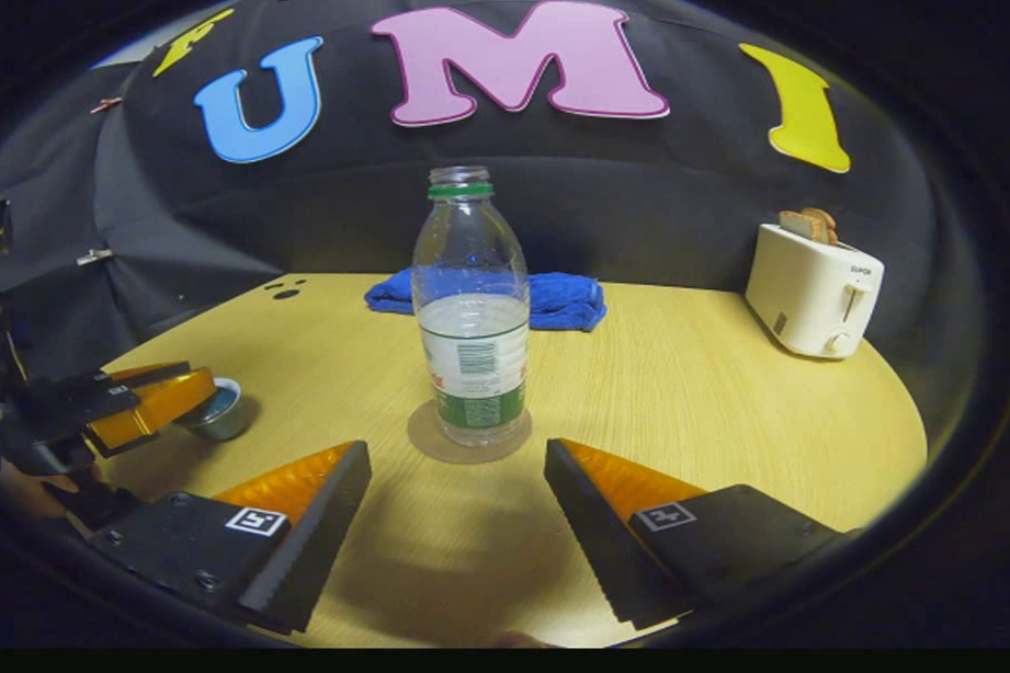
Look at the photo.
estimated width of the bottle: 0.067 meters
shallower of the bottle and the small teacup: the bottle
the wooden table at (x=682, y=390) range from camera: 0.282 meters
